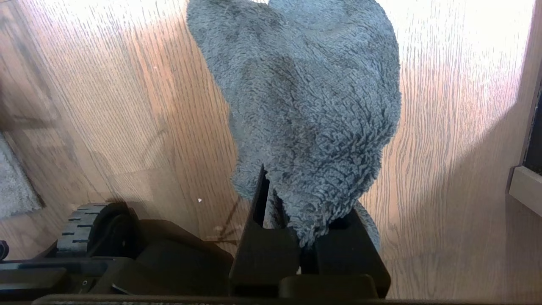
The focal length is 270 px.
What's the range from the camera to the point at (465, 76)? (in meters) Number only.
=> 0.426
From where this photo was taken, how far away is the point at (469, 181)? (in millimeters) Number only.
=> 503
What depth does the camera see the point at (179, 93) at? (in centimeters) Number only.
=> 44.2
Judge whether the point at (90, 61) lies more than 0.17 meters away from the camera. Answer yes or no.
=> yes
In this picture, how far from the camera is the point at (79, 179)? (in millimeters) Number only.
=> 509
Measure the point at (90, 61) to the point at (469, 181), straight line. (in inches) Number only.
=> 27.1
